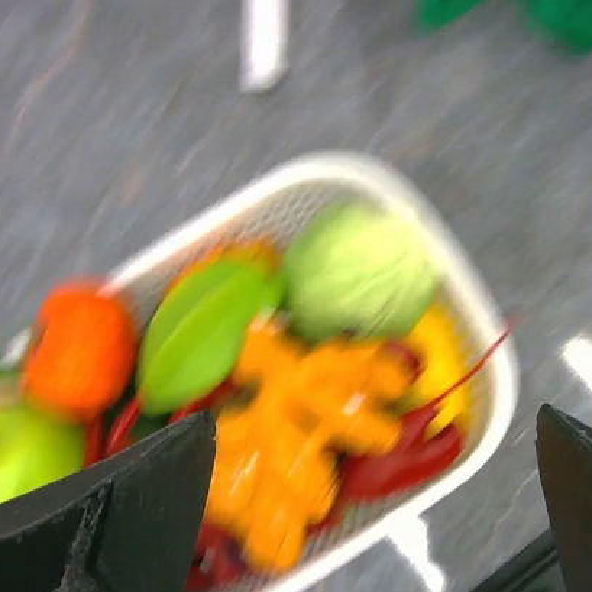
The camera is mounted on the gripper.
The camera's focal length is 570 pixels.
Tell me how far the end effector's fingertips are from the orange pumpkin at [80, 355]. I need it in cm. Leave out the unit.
24.5

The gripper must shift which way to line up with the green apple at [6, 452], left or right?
left

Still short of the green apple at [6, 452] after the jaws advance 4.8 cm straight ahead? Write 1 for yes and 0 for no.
1

